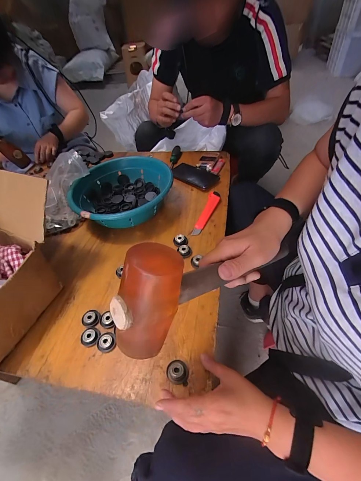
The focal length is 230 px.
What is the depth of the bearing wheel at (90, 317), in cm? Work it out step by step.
Endpoints: (81, 318), (99, 318)
Real size ~ 3.3 cm
Apparent size = 99 - 81 = 18 px
Depth = focal length * real size / apparent size = 230 * 3.3 / 18 = 42.2 cm
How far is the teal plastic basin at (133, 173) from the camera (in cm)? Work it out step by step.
Endpoints: (66, 197), (173, 181)
Real size ~ 29.3 cm
Apparent size = sqrt((173 - 66)**2 + (197 - 181)**2) = 108 px
Depth = focal length * real size / apparent size = 230 * 29.3 / 108 = 62.4 cm
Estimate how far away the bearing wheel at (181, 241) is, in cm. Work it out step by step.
Endpoints: (173, 240), (188, 240)
Real size ~ 3.5 cm
Apparent size = 188 - 173 = 15 px
Depth = focal length * real size / apparent size = 230 * 3.5 / 15 = 53.7 cm
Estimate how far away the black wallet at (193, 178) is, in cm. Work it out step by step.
Endpoints: (174, 167), (216, 185)
Real size ~ 14.0 cm
Apparent size = sqrt((216 - 174)**2 + (185 - 167)**2) = 46 px
Depth = focal length * real size / apparent size = 230 * 14.0 / 46 = 70.0 cm
